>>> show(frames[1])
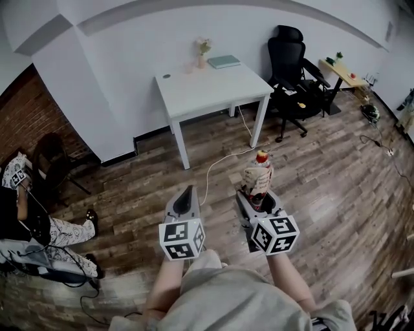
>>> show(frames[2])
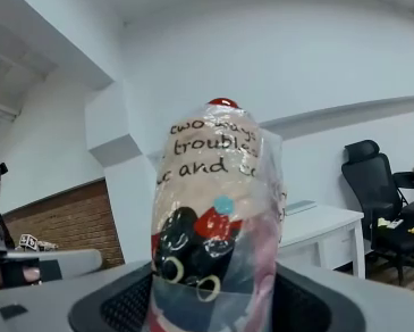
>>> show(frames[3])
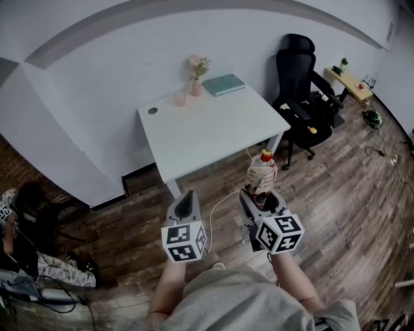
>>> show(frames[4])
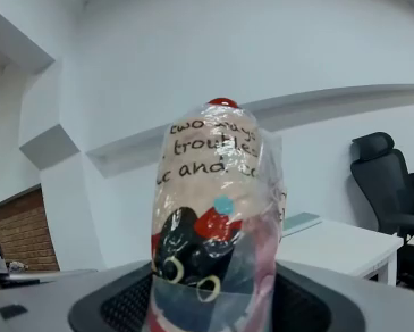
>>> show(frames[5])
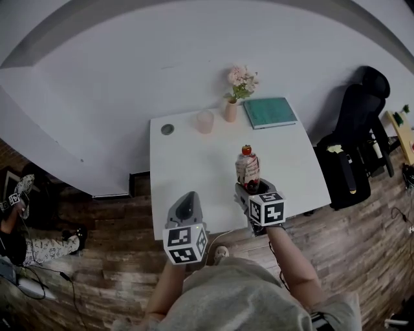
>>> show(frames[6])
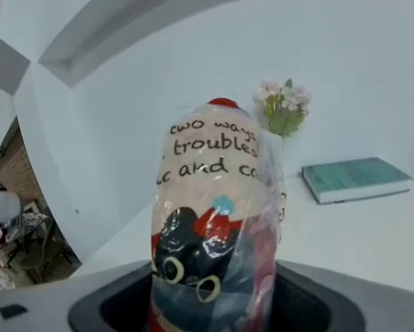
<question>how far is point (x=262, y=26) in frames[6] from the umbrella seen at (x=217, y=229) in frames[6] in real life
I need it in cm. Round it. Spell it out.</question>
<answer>Fifty-six centimetres</answer>
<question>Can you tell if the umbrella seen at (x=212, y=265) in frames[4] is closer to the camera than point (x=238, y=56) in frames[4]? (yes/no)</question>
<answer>Yes</answer>
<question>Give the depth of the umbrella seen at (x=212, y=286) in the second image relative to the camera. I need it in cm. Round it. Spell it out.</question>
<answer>Seven centimetres</answer>
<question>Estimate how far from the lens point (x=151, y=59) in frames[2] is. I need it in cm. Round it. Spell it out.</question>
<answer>One hundred forty-eight centimetres</answer>
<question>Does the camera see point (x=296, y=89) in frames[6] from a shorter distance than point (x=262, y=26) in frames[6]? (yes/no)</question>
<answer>Yes</answer>
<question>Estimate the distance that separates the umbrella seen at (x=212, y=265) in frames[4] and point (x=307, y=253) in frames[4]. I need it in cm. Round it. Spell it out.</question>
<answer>Sixty-seven centimetres</answer>
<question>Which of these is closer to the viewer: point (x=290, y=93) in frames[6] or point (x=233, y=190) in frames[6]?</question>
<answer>Point (x=233, y=190) in frames[6]</answer>
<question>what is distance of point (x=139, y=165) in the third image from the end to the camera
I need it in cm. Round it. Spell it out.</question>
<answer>One hundred five centimetres</answer>
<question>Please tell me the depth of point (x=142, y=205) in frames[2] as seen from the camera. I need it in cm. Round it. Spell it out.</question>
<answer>One hundred twenty-eight centimetres</answer>
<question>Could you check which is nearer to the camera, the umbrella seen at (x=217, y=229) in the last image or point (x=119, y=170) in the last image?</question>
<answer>The umbrella seen at (x=217, y=229) in the last image</answer>
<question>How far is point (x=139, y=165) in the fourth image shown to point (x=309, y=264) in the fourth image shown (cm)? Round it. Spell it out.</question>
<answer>One hundred two centimetres</answer>
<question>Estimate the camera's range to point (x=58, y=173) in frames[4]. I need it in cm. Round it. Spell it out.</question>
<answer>Eighty-eight centimetres</answer>
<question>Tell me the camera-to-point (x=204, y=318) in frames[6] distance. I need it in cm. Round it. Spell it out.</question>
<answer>Six centimetres</answer>
